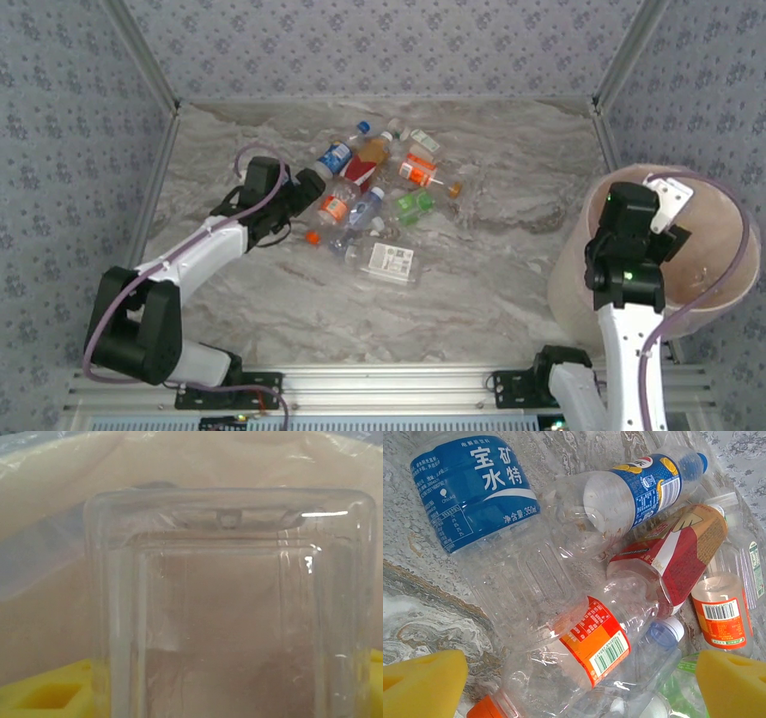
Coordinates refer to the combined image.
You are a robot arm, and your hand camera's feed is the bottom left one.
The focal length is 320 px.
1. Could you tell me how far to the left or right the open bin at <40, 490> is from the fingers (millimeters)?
62 mm to the left.
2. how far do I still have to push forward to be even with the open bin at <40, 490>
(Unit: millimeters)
31 mm.
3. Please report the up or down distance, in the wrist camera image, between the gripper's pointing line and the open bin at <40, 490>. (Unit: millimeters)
42 mm up.
